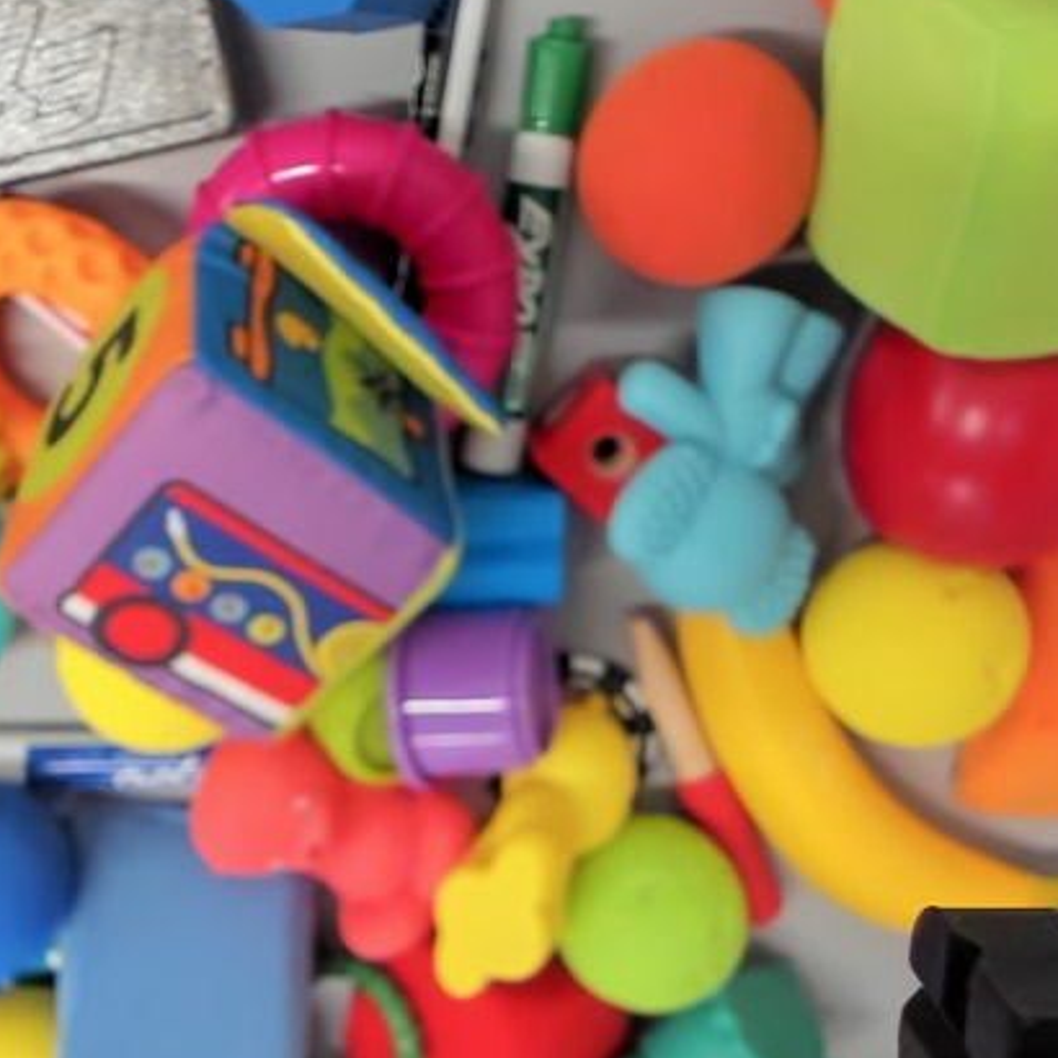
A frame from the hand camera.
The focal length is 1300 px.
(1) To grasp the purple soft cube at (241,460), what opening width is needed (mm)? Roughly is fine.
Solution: 102
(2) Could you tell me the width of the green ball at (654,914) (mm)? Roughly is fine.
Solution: 59
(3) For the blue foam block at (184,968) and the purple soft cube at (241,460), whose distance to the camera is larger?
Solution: blue foam block
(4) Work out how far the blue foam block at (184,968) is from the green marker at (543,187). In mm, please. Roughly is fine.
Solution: 257
